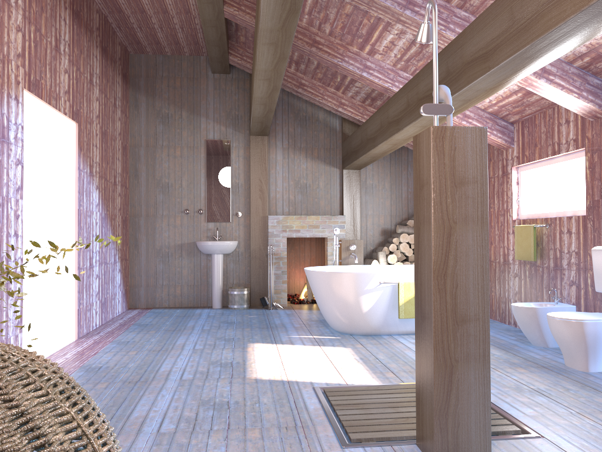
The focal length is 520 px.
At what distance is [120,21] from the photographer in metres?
6.35

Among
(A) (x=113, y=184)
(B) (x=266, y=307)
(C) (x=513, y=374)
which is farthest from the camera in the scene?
(B) (x=266, y=307)

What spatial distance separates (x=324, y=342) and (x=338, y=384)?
138 centimetres

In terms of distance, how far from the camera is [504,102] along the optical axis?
529cm

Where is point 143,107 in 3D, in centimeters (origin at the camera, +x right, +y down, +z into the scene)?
(-226, -169, 748)

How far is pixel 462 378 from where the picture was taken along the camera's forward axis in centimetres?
226

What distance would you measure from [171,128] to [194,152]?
0.48 meters

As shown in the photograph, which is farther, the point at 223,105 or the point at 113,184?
the point at 223,105

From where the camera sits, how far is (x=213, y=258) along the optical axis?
7.30 metres

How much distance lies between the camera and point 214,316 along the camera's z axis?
6572 millimetres

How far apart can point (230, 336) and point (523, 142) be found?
3.66 meters

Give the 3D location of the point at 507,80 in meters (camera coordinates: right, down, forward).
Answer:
(1.31, -0.92, 3.31)

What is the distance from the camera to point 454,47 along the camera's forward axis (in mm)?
3657

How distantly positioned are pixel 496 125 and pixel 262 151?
3.28m

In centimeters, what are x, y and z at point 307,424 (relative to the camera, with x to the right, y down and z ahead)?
(4, 105, 277)

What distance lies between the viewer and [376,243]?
25.7ft

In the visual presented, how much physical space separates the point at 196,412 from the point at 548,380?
2.38 meters

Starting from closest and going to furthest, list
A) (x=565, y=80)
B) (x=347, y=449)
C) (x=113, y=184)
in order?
(x=347, y=449), (x=565, y=80), (x=113, y=184)

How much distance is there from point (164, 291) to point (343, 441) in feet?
17.7

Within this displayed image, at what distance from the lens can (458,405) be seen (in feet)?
7.40

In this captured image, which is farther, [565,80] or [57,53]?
[57,53]

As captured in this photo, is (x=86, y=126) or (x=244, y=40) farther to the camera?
(x=244, y=40)

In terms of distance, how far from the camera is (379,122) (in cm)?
564
